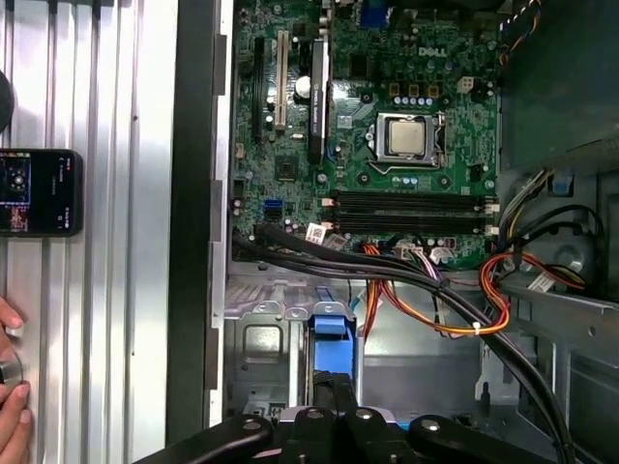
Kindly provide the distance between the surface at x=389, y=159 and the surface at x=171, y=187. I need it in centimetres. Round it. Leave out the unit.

22

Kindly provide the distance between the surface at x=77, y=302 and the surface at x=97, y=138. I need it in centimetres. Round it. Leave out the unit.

16

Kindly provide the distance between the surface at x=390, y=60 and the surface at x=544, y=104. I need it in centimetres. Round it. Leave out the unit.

14

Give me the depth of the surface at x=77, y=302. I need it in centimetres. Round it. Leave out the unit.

36

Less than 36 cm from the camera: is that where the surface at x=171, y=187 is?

Yes

